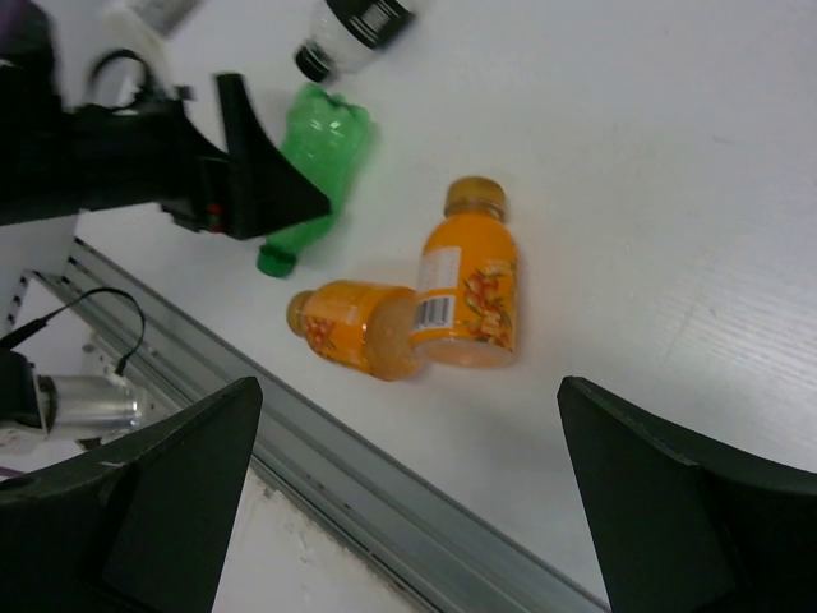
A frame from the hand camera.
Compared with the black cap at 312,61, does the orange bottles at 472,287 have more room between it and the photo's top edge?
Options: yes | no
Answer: yes
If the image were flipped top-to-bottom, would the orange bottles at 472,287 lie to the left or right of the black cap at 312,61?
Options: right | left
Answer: right
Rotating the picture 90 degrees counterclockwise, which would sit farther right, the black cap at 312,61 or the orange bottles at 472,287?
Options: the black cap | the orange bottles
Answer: the orange bottles
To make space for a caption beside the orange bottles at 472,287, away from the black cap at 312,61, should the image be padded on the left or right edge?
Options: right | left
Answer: right
